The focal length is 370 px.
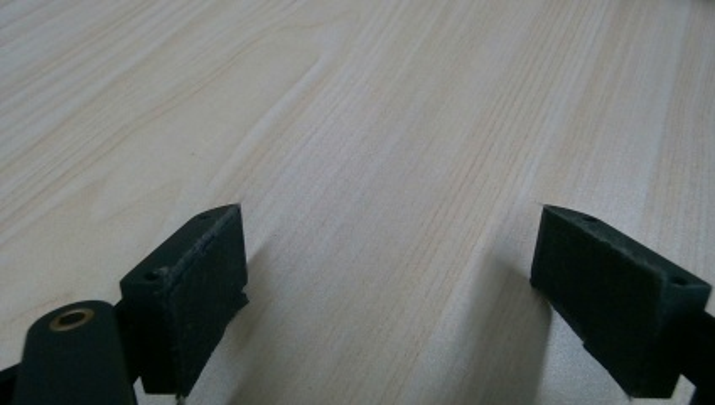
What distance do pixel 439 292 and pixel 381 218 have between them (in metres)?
0.03

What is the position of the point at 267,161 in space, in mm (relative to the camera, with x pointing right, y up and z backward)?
(-30, 14, -122)

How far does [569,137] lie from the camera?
126mm

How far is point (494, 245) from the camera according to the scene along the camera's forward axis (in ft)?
0.35

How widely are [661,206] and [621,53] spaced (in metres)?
0.07

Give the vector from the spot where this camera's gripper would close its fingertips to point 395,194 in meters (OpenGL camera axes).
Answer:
(0.002, 0.010, -0.002)

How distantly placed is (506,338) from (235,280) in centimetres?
7.1

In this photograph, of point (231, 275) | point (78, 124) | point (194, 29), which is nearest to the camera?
point (231, 275)

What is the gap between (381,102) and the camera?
134 millimetres

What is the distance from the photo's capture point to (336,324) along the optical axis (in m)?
0.10

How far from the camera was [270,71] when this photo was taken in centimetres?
14.1

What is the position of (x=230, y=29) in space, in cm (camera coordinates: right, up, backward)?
(-5.3, 7.3, -15.3)

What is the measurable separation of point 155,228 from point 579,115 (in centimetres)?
14.8

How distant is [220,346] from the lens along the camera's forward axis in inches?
3.72

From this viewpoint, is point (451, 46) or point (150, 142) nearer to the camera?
point (150, 142)

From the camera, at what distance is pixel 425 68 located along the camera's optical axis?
0.465ft

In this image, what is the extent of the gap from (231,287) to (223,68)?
0.317 feet

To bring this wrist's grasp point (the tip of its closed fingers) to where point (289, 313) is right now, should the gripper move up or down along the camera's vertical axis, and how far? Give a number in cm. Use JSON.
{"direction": "down", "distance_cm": 2.2}

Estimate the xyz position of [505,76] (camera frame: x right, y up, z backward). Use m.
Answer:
(0.057, 0.048, -0.140)

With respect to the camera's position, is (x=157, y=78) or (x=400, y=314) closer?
(x=400, y=314)

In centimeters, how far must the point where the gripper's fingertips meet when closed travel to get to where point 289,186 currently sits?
3.4

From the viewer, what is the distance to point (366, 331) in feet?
0.32

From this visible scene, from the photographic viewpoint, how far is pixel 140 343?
0.06 m

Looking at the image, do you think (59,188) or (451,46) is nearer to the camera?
(59,188)

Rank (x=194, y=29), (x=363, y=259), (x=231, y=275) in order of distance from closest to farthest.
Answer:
(x=231, y=275) < (x=363, y=259) < (x=194, y=29)

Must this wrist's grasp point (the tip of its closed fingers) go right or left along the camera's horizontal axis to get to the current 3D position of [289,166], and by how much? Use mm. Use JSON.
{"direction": "left", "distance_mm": 32}

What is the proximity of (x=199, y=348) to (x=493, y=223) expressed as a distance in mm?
85
